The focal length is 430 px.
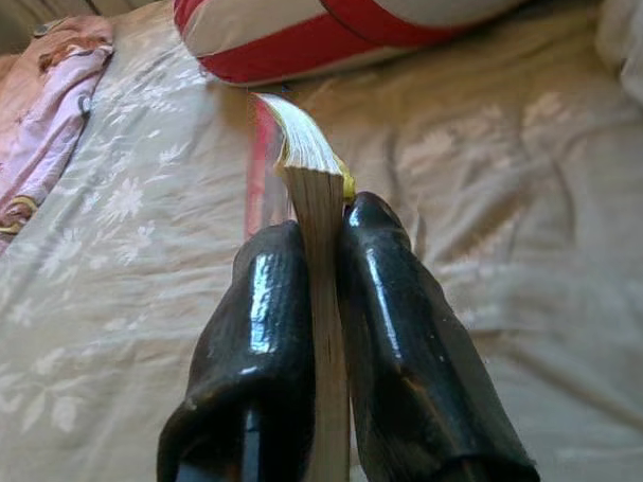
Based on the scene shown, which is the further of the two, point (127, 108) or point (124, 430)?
point (127, 108)

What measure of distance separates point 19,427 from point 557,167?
0.562m

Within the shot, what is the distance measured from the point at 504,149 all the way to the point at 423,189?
0.091 meters

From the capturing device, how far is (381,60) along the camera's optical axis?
595 mm

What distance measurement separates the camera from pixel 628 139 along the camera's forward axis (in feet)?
1.253

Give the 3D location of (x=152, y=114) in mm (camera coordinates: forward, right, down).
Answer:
(763, -310, -229)

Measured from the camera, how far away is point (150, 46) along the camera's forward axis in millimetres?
1012

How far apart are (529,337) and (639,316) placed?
0.233 feet

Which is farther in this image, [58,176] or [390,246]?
[58,176]

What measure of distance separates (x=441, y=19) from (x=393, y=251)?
546 mm

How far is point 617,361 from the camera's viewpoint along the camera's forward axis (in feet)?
0.908

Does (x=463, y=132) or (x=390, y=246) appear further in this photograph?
(x=463, y=132)

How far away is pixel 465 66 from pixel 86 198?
0.576m

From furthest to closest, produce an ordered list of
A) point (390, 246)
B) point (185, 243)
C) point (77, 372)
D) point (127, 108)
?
point (127, 108) → point (185, 243) → point (77, 372) → point (390, 246)

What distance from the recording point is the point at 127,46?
106.2 centimetres

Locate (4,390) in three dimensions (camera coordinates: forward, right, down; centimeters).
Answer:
(43.6, -33.2, 15.6)

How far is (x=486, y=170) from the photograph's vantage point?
0.420m

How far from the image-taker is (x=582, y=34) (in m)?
0.486

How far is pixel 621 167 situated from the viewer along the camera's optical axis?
0.368 metres

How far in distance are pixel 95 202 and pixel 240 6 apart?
1.150ft

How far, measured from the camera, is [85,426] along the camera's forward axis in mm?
374

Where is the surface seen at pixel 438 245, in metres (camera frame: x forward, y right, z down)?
(0.379, 0.103, 0.004)

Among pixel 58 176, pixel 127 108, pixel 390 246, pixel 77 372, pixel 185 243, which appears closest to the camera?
pixel 390 246
